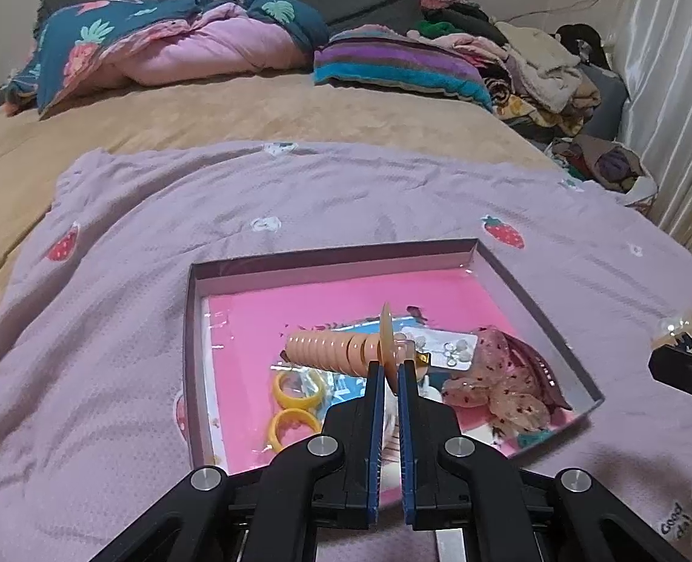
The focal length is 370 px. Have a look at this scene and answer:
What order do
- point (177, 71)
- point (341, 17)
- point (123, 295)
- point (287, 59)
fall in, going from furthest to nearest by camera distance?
point (341, 17), point (287, 59), point (177, 71), point (123, 295)

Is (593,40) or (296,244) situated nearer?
(296,244)

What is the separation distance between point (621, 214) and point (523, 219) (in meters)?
0.305

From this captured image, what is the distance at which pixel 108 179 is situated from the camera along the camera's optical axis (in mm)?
436

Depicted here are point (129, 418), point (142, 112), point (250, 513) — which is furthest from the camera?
point (142, 112)

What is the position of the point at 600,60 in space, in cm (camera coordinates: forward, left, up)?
(143.4, -136.0, 124.2)

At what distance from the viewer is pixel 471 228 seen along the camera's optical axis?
0.471 metres

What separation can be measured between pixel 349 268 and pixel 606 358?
11.34 inches

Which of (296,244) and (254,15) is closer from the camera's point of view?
(296,244)

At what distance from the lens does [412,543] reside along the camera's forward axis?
189 millimetres

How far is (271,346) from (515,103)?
1.666 meters

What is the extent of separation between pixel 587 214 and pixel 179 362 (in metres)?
0.676

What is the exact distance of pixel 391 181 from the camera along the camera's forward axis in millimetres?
538

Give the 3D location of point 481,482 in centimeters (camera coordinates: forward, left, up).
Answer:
(6.4, -2.6, -4.1)

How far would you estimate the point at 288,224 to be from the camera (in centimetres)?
41.9

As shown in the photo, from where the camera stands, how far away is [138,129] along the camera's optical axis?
2.172 feet

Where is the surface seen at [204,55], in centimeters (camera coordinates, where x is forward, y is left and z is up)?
(91.4, 44.2, 66.8)

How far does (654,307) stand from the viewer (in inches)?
15.22

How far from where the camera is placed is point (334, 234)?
417 millimetres

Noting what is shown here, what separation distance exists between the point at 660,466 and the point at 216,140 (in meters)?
0.788

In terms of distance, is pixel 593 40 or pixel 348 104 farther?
pixel 593 40

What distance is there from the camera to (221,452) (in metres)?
0.225

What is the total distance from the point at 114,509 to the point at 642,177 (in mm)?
1903
